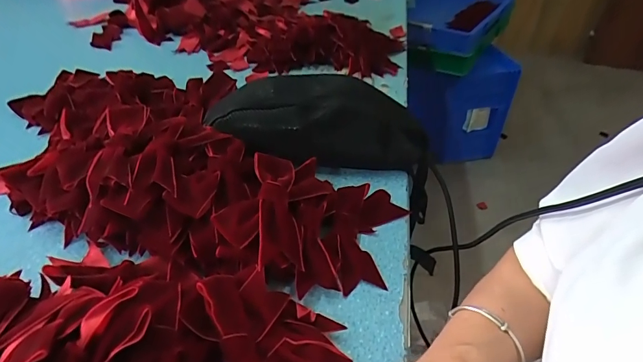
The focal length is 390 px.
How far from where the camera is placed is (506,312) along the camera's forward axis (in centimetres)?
28.6

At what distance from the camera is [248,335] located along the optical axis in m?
0.302

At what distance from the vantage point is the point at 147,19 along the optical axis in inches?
31.68

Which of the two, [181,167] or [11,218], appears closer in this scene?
[181,167]

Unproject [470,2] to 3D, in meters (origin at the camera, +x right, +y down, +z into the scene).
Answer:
(0.495, -0.592, 1.306)

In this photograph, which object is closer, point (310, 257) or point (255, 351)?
point (255, 351)

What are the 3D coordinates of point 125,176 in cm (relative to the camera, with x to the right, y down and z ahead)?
(-17.6, -0.4, 35.2)

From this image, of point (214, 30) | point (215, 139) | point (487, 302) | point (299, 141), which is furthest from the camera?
point (214, 30)

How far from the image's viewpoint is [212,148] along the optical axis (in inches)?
15.57

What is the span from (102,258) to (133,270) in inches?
1.77

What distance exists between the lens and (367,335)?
0.330 metres

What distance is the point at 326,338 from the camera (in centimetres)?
31.4

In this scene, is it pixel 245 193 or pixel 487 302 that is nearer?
pixel 487 302

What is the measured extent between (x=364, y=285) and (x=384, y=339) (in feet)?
0.173

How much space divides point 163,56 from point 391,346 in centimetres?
65.6

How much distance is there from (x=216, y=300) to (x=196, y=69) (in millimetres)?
521

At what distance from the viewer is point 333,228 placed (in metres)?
0.403

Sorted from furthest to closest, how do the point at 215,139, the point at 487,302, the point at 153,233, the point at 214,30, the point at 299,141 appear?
1. the point at 214,30
2. the point at 299,141
3. the point at 215,139
4. the point at 153,233
5. the point at 487,302

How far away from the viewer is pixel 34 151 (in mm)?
516

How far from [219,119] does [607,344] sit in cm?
40.6

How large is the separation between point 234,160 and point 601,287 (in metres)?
0.305

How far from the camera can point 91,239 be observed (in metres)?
0.388

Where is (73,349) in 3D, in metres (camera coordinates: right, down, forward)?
(-0.156, 0.107, 0.247)
